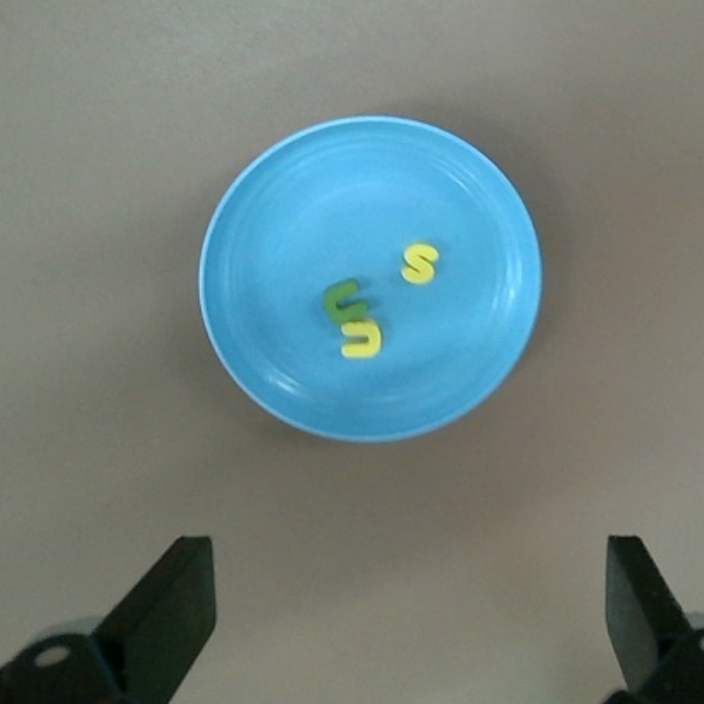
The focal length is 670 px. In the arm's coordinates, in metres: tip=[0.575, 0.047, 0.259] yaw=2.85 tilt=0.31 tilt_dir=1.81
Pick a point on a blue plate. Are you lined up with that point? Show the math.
Blue plate: pixel (295, 222)
Going straight down, the gripper lands at: (366, 257)
Error right in the picture ~ -0.039 m
Error up in the picture ~ 0.024 m
Picture right, in the arm's axes = (cos(yaw), sin(yaw)) = (cos(2.85), sin(2.85)) = (-0.958, 0.287)
Picture up, in the arm's axes = (-sin(yaw), cos(yaw)) = (-0.287, -0.958)
Move = error right * picture right + error up * picture up = -0.039 * (-0.958, 0.287) + 0.024 * (-0.287, -0.958) = (0.030, -0.034) m
Goal = tip + move = (0.575, 0.047) + (0.030, -0.034) = (0.605, 0.013) m
Distance to move = sqrt(0.030**2 + (-0.034)**2) = 0.045 m
Lined up (within 0.02 m)? 0.045 >= 0.02, so no
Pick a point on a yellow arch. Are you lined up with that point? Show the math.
Yellow arch: pixel (360, 339)
Going straight down, the gripper lands at: (366, 257)
Error right in the picture ~ -0.007 m
Error up in the picture ~ -0.052 m
Picture right, in the arm's axes = (cos(yaw), sin(yaw)) = (cos(2.85), sin(2.85)) = (-0.958, 0.287)
Picture up, in the arm's axes = (-sin(yaw), cos(yaw)) = (-0.287, -0.958)
Move = error right * picture right + error up * picture up = -0.007 * (-0.958, 0.287) + (-0.052) * (-0.287, -0.958) = (0.022, 0.048) m
Goal = tip + move = (0.575, 0.047) + (0.022, 0.048) = (0.597, 0.095) m
Distance to move = sqrt(0.022**2 + 0.048**2) = 0.053 m
Lined up (within 0.02 m)? 0.053 >= 0.02, so no
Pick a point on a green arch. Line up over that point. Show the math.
Green arch: pixel (341, 300)
Going straight down, the gripper lands at: (366, 257)
Error right in the picture ~ -0.017 m
Error up in the picture ~ -0.026 m
Picture right, in the arm's axes = (cos(yaw), sin(yaw)) = (cos(2.85), sin(2.85)) = (-0.958, 0.287)
Picture up, in the arm's axes = (-sin(yaw), cos(yaw)) = (-0.287, -0.958)
Move = error right * picture right + error up * picture up = -0.017 * (-0.958, 0.287) + (-0.026) * (-0.287, -0.958) = (0.024, 0.020) m
Goal = tip + move = (0.575, 0.047) + (0.024, 0.020) = (0.599, 0.067) m
Distance to move = sqrt(0.024**2 + 0.020**2) = 0.031 m
Already lined up (within 0.02 m)? 0.031 >= 0.02, so no
